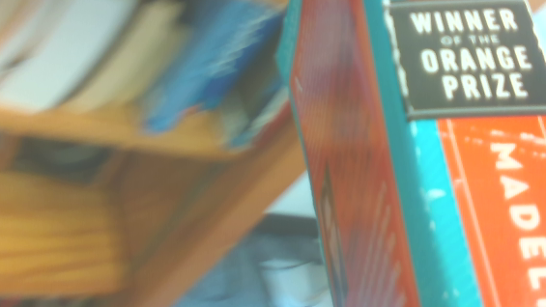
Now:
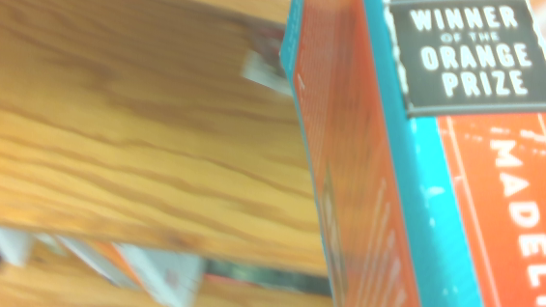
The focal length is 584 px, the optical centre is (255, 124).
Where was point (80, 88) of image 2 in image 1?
out of view
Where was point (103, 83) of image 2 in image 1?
out of view
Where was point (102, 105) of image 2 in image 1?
out of view
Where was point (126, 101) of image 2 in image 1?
out of view
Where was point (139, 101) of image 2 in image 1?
out of view
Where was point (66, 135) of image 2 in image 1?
out of view
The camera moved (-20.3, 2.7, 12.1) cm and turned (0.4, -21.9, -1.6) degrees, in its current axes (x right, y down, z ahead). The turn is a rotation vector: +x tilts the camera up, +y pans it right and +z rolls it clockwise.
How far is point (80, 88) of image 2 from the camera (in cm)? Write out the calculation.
Same point in image 1: out of view, so can't triangulate
Estimated depth ≈ 57.2 cm
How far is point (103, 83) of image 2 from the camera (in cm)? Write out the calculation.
Same point in image 1: out of view, so can't triangulate
Estimated depth ≈ 58.3 cm
